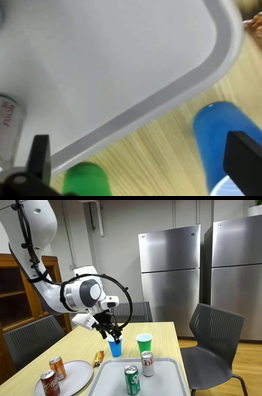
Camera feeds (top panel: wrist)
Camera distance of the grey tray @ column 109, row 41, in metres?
0.329 metres

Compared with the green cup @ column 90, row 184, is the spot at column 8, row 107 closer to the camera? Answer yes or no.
Yes

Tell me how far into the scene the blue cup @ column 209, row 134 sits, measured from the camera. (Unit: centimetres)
35.6 centimetres

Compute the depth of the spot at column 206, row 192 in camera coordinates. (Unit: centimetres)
47.2 centimetres

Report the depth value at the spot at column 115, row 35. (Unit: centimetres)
32.7 centimetres

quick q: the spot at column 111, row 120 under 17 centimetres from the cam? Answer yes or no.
No

